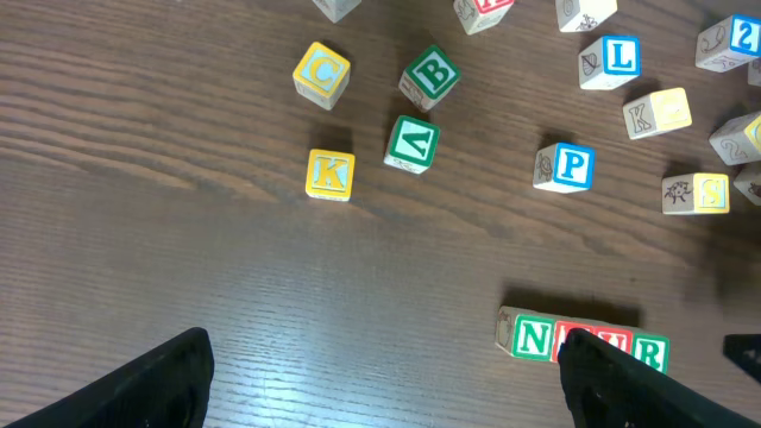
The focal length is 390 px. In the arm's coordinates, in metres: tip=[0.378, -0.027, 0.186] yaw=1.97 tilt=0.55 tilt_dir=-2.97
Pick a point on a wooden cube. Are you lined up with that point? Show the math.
Wooden cube: pixel (656, 113)
Spot straight below the gripper: (346, 279)
Error right in the picture ≈ 0.230 m
Error up in the picture ≈ 0.126 m
Picture right, in the arm's axes = (cos(yaw), sin(yaw)) = (cos(1.97), sin(1.97)) = (-0.389, 0.921)
Picture up, in the arm's axes = (-sin(yaw), cos(yaw)) = (-0.921, -0.389)
Move = error right × picture right + error up × picture up = 0.230 × (-0.389, 0.921) + 0.126 × (-0.921, -0.389) = (-0.206, 0.163) m
Target = tip + move = (0.378, -0.027) + (-0.206, 0.163) = (0.172, 0.136) m
Length of the move = √((-0.206)² + 0.163²) = 0.263 m
Lined up (within 0.02 m)? 0.263 ≥ 0.02, so no
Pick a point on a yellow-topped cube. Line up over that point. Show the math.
Yellow-topped cube: pixel (331, 164)
Spot straight below the gripper: (346, 279)
Error right in the picture ≈ -0.013 m
Error up in the picture ≈ 0.079 m
Picture right, in the arm's axes = (cos(yaw), sin(yaw)) = (cos(1.97), sin(1.97)) = (-0.389, 0.921)
Picture up, in the arm's axes = (-sin(yaw), cos(yaw)) = (-0.921, -0.389)
Move = error right × picture right + error up × picture up = -0.013 × (-0.389, 0.921) + 0.079 × (-0.921, -0.389) = (-0.068, -0.043) m
Target = tip + move = (0.378, -0.027) + (-0.068, -0.043) = (0.310, -0.070) m
Length of the move = √((-0.068)² + (-0.043)²) = 0.080 m
Lined up before moving (within 0.02 m)? 0.080 ≥ 0.02, so no
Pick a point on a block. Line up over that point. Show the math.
Block: pixel (321, 73)
Spot straight below the gripper: (346, 279)
Error right in the picture ≈ -0.020 m
Error up in the picture ≈ 0.142 m
Picture right, in the arm's axes = (cos(yaw), sin(yaw)) = (cos(1.97), sin(1.97)) = (-0.389, 0.921)
Picture up, in the arm's axes = (-sin(yaw), cos(yaw)) = (-0.921, -0.389)
Move = error right × picture right + error up × picture up = -0.020 × (-0.389, 0.921) + 0.142 × (-0.921, -0.389) = (-0.123, -0.074) m
Target = tip + move = (0.378, -0.027) + (-0.123, -0.074) = (0.255, -0.101) m
Length of the move = √((-0.123)² + (-0.074)²) = 0.144 m
Lined up before moving (within 0.02 m)? 0.144 ≥ 0.02, so no
